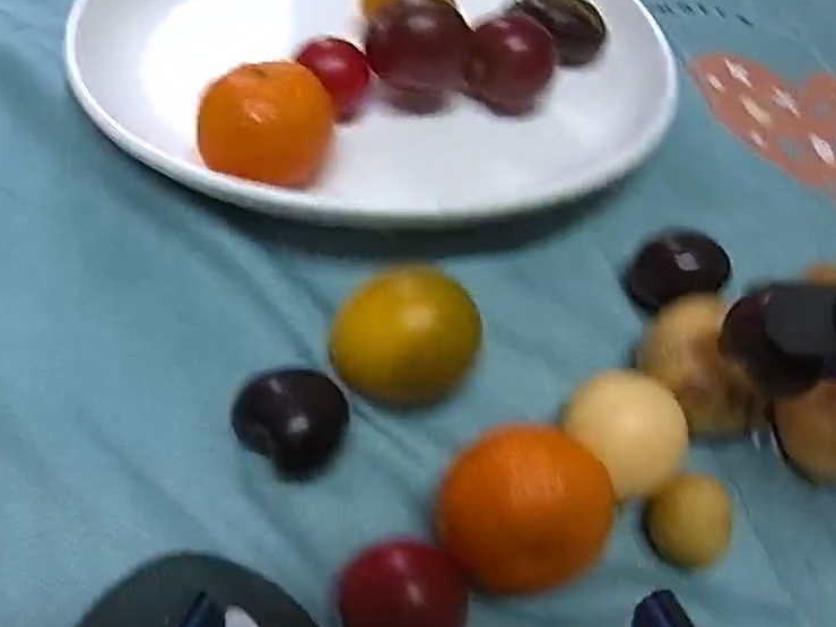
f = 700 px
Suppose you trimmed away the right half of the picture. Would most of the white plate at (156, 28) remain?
Yes
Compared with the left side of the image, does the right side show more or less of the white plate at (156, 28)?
Less
